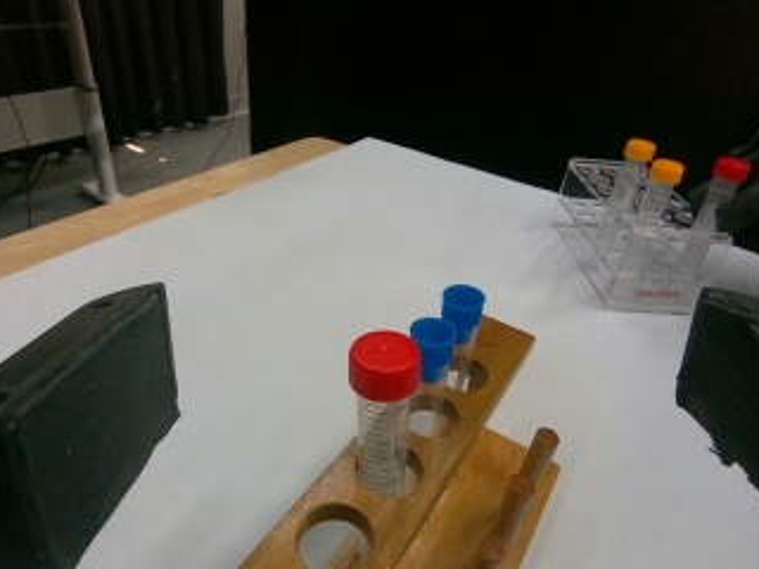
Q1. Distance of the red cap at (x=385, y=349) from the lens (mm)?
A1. 152

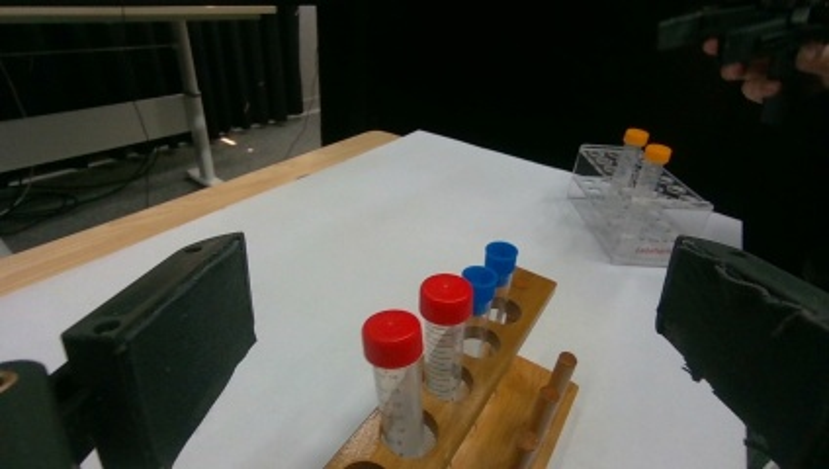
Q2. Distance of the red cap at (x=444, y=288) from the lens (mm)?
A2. 166

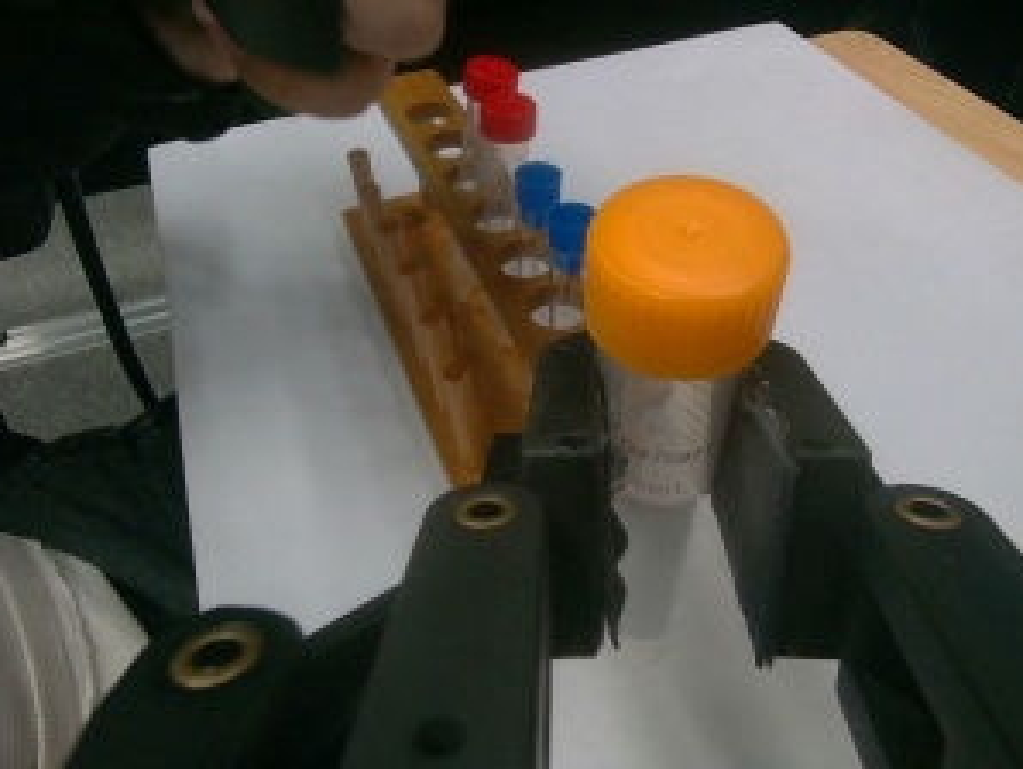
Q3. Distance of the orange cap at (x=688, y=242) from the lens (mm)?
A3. 62

